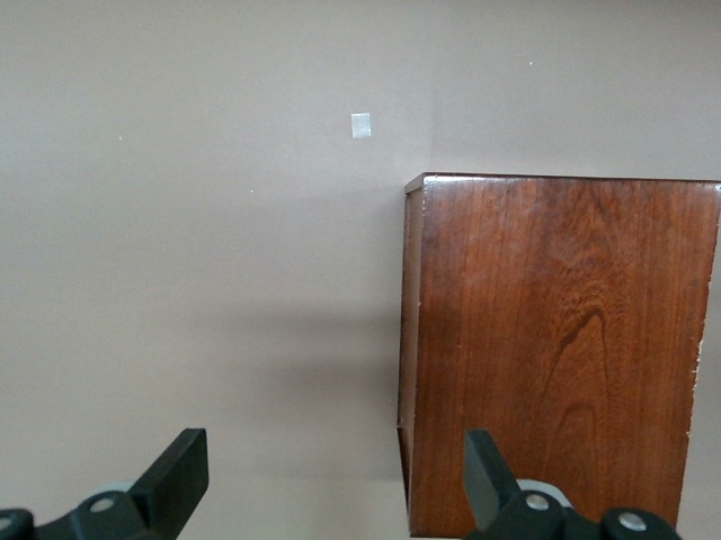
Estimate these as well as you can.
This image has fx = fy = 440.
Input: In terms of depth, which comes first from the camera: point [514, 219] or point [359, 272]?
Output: point [514, 219]
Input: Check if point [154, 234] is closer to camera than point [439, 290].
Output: no
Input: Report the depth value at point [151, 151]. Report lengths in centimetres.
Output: 56.8
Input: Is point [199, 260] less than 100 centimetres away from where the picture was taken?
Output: yes
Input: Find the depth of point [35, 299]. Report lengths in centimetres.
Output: 59.9
